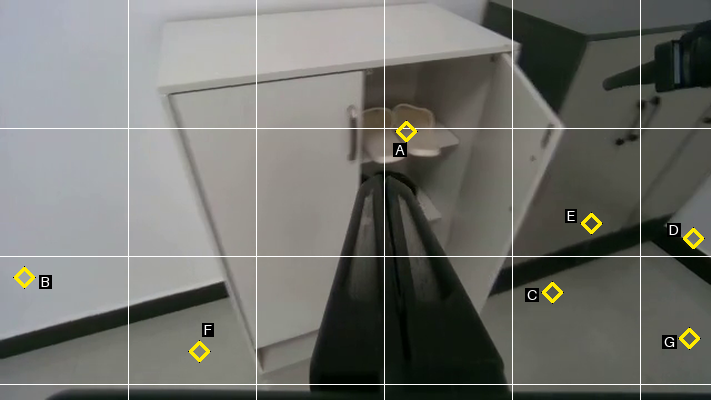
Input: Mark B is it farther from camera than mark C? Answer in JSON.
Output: {"estimate": false}
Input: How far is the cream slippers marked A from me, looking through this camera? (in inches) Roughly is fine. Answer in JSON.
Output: {"estimate_in": 27}
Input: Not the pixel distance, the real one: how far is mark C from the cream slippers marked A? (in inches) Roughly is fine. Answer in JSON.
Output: {"estimate_in": 30}
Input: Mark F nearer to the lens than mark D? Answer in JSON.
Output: {"estimate": true}
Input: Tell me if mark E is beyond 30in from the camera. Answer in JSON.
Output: {"estimate": true}
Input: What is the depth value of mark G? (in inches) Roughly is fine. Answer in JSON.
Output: {"estimate_in": 41}
